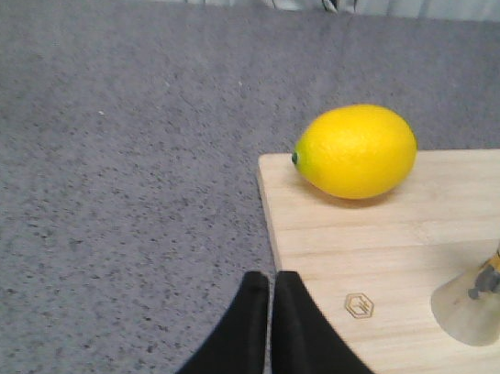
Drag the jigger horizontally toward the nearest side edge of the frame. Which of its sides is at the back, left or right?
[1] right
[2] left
2
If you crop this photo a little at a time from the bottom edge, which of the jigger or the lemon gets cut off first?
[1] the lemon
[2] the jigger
2
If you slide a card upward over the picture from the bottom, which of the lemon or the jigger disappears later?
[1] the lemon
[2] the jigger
1
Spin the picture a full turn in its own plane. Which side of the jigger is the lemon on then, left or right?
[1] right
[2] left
2
